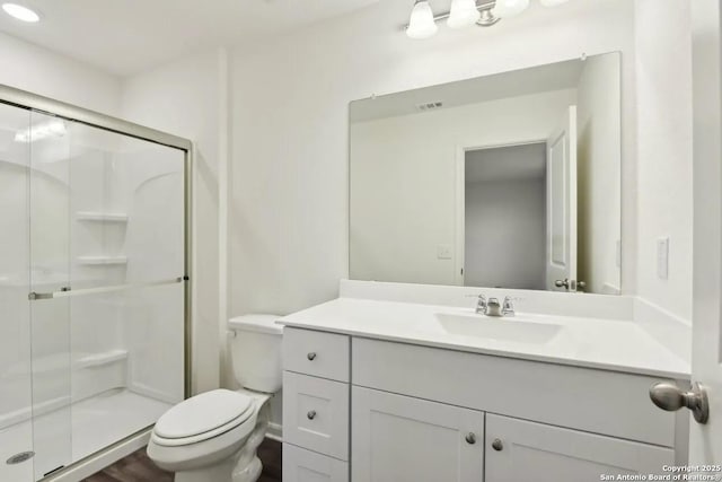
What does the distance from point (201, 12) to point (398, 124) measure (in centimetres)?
124

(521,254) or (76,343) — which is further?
(76,343)

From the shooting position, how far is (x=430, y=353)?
1028mm

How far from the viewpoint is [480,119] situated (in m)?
1.48

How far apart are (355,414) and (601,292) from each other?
3.45 feet

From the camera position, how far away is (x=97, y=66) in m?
2.33

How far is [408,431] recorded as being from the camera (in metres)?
1.05

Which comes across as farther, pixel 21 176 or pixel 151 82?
pixel 151 82

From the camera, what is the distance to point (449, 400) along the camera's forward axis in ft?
3.27

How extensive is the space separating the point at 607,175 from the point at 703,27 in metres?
0.90

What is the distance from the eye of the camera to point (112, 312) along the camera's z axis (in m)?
2.17

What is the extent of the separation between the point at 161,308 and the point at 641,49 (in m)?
2.78

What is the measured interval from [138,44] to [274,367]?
2.17 m

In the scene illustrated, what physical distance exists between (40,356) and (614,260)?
2.81 metres

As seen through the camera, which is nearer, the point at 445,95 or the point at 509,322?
the point at 509,322

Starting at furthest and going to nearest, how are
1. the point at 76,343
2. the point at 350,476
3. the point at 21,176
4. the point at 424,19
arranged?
the point at 76,343 > the point at 21,176 > the point at 424,19 > the point at 350,476

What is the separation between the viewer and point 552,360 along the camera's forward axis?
873 millimetres

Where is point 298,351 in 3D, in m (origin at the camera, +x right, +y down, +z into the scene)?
(-0.24, 0.42, 1.23)

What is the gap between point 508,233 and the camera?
143 centimetres

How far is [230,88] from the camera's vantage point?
6.79 feet

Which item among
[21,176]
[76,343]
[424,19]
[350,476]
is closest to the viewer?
[350,476]

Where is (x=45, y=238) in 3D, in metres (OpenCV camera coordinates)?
(-1.70, -0.01, 1.75)

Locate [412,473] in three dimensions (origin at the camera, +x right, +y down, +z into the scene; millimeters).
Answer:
(165, 745, 1042)
